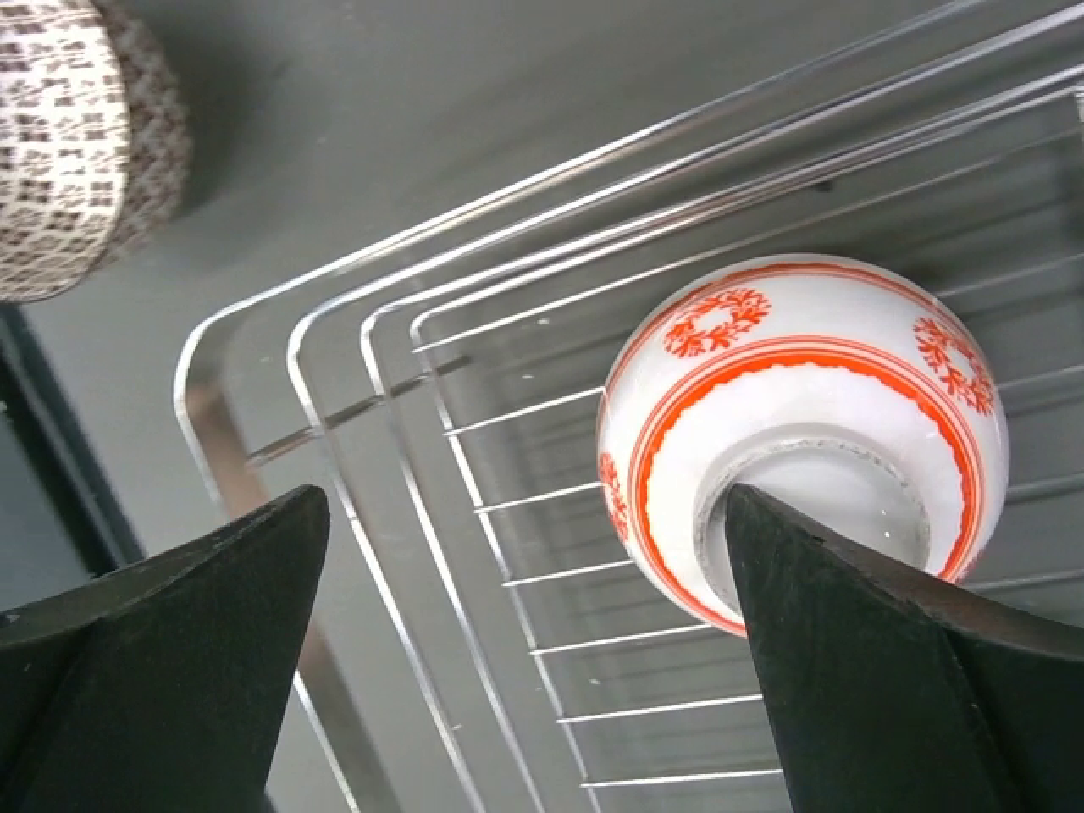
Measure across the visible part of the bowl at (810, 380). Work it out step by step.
Real size ≈ 9.1 cm
Edge pixels: (602, 483), (993, 385)
Size in pixels = √((993 − 602)² + (483 − 385)²) = 403 px
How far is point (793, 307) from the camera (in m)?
0.14
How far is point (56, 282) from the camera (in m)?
0.21
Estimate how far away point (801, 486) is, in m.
0.13
